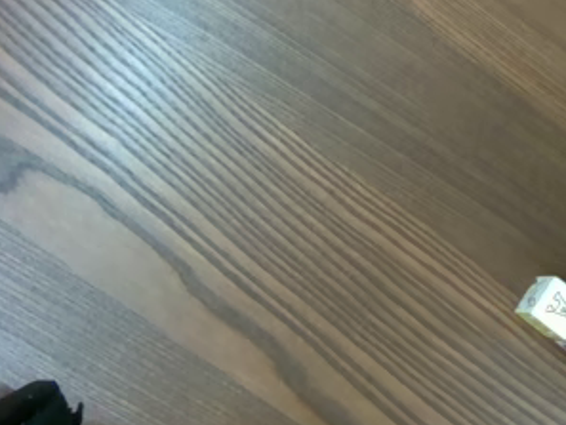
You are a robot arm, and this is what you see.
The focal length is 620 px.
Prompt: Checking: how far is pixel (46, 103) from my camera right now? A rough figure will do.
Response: It's about 0.41 meters away.

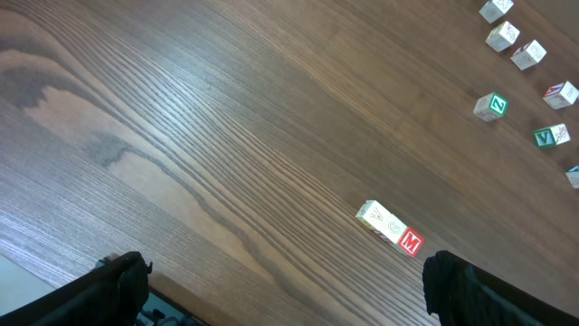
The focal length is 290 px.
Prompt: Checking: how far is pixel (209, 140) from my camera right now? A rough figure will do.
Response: It's about 0.40 meters away.

